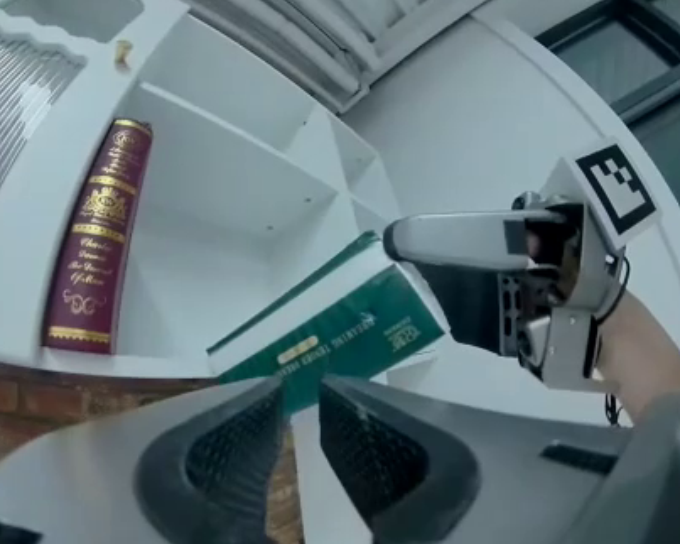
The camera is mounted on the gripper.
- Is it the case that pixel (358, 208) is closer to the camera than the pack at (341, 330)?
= No
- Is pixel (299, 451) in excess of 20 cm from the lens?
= Yes
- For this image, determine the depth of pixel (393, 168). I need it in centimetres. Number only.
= 119.8
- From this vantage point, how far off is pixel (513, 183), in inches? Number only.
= 33.6
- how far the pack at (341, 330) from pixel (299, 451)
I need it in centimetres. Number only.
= 46.3
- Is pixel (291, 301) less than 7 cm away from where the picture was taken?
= No
